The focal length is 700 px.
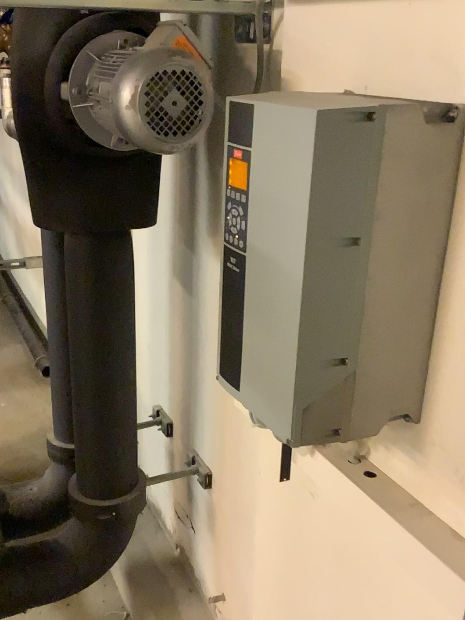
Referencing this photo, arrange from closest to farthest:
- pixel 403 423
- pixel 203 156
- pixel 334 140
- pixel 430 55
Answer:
pixel 334 140 < pixel 430 55 < pixel 403 423 < pixel 203 156

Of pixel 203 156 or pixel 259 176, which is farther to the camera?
pixel 203 156

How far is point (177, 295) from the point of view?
6.20 ft

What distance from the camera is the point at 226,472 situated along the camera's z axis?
5.55 ft

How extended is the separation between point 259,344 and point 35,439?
222cm

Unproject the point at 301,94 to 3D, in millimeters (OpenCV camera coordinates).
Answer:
(93, -290, 950)

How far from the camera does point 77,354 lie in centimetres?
156

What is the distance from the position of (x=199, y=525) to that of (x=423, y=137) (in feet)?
4.58

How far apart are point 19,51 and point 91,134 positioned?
0.34 m

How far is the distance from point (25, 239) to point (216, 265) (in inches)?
95.1

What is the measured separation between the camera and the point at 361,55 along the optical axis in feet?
3.19

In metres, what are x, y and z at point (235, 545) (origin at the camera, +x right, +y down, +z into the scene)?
(0.01, 0.56, 1.66)

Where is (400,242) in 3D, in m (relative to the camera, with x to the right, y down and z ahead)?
(0.20, -0.08, 0.85)

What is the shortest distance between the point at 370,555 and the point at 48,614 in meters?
1.31

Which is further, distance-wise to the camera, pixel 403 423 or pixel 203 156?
pixel 203 156

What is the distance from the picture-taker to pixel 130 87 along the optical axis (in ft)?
3.42

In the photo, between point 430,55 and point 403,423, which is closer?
point 430,55

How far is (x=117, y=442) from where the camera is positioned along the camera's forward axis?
1.66 meters

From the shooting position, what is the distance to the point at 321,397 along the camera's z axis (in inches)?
34.7

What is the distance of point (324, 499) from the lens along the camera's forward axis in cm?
119

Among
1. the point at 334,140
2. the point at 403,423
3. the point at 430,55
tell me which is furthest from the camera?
the point at 403,423

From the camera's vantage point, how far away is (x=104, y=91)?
3.50ft

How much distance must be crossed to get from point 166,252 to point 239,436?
568 mm
